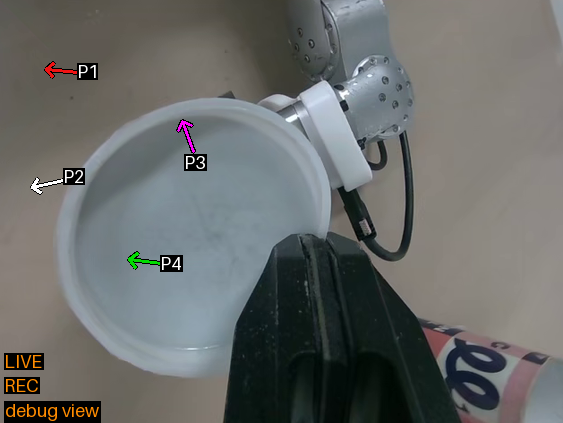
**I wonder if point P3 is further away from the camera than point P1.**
no

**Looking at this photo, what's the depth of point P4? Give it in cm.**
9.8 centimetres

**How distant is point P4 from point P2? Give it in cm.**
12.8 centimetres

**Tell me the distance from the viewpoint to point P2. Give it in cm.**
18.6 centimetres

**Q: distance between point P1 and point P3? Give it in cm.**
15.0 centimetres

